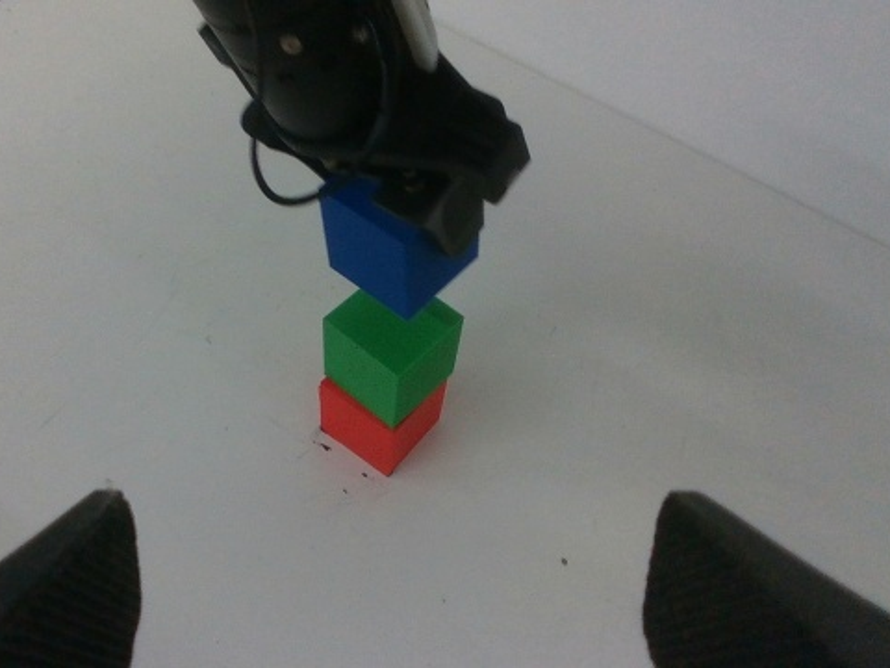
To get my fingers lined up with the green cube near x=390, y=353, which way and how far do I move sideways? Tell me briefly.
About 0.014 m right, I think.

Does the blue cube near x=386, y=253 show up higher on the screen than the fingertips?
Yes.

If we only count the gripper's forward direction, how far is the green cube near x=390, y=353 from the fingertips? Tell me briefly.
Roughly 0.264 m ahead of the tips.

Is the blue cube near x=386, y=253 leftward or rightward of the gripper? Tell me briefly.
Right for the blue cube near x=386, y=253.

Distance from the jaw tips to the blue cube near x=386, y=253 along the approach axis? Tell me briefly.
Around 0.232 m to go.

